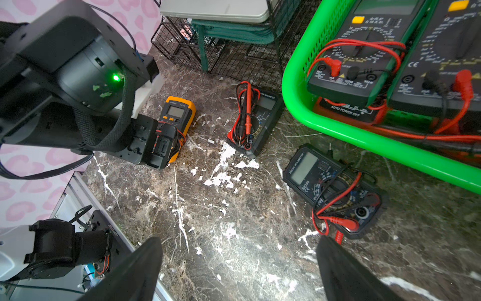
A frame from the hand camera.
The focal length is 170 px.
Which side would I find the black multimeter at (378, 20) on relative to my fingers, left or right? right
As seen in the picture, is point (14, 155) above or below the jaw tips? above
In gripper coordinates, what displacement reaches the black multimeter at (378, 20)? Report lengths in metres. right: 0.174 metres, up: 0.131 metres, forward: 0.197 metres
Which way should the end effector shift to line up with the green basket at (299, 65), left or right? right
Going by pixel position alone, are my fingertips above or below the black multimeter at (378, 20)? below
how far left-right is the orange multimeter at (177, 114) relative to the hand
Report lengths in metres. left: 0.141 metres
